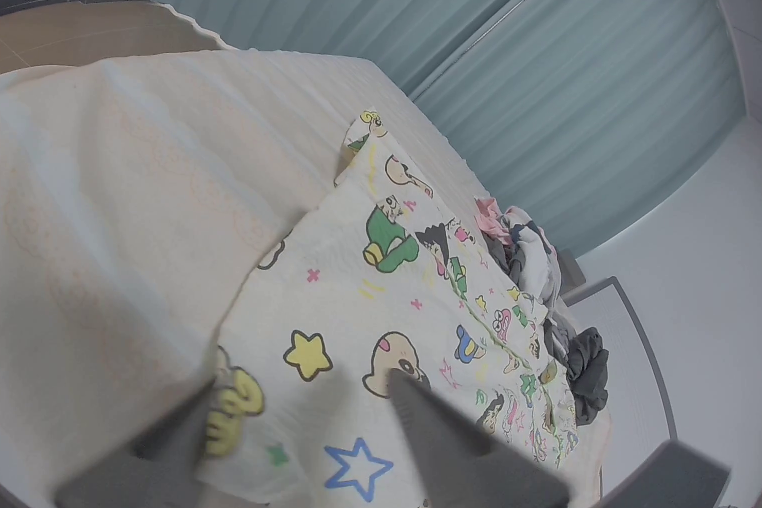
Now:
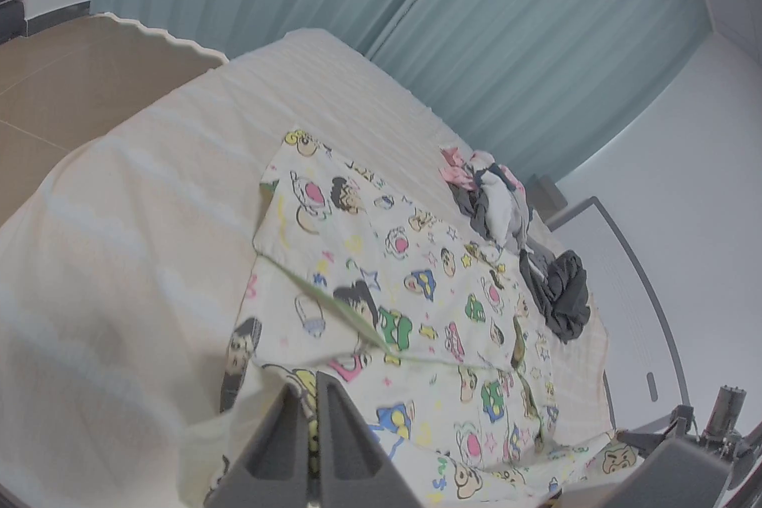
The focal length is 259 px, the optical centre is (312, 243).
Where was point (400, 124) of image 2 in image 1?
[439, 162]
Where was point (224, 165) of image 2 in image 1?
[234, 123]
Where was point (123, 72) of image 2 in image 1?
hidden
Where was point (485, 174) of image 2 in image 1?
[524, 230]
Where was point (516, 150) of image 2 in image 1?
[544, 218]
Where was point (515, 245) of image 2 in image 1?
[543, 313]
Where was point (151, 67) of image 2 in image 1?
hidden
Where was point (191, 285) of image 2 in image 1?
[115, 254]
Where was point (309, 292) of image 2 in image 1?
moved
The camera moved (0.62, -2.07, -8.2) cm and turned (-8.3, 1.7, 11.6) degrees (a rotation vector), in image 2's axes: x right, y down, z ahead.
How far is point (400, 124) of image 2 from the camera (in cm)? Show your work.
Match in image 1: (439, 162)
Lens distortion: too large to triangulate
Estimated depth ≈ 65.3 cm
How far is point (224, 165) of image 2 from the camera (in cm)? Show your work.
Match in image 1: (234, 123)
Lens distortion: too large to triangulate
Estimated depth ≈ 23.8 cm
